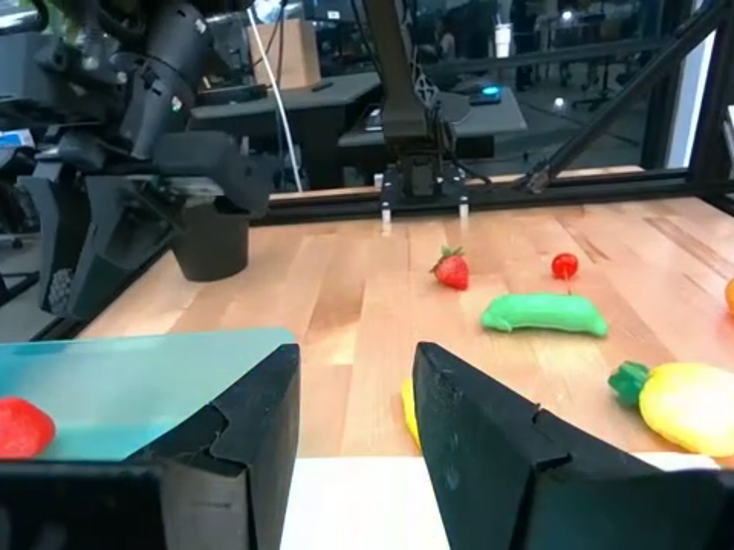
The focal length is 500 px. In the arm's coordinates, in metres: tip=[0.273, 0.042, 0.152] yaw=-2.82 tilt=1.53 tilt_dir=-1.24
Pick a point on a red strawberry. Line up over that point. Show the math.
Red strawberry: pixel (451, 269)
Where the gripper would land: below the picture
Error right in the picture ≈ 0.109 m
Error up in the picture ≈ 0.369 m
Picture right, in the arm's axes = (cos(yaw), sin(yaw)) = (cos(-2.82), sin(-2.82)) = (-0.949, -0.316)
Picture up, in the arm's axes = (-sin(yaw), cos(yaw)) = (0.316, -0.949)
Move = error right × picture right + error up × picture up = 0.109 × (-0.949, -0.316) + 0.369 × (0.316, -0.949) = (0.013, -0.385) m
Target = tip + move = (0.273, 0.042) + (0.013, -0.385) = (0.286, -0.343) m
Length of the move = √(0.013² + (-0.385)²) = 0.385 m
Lined up already (within 0.02 m)? 0.385 ≥ 0.02, so no
